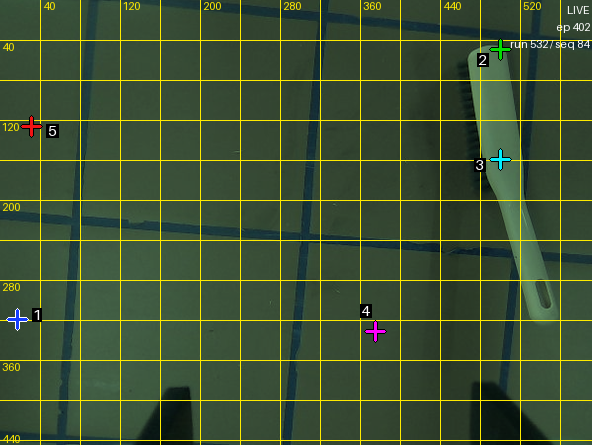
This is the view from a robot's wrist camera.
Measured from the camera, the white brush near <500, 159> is 45.3cm away.
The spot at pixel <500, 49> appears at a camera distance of 45.7cm.
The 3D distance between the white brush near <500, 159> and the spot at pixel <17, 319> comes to 52.5cm.
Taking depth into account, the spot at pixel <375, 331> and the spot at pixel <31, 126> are 42.7cm apart.
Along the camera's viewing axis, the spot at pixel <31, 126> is 48.1cm out.
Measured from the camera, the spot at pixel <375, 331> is 50.3cm away.
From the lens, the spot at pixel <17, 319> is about 48.3cm away.
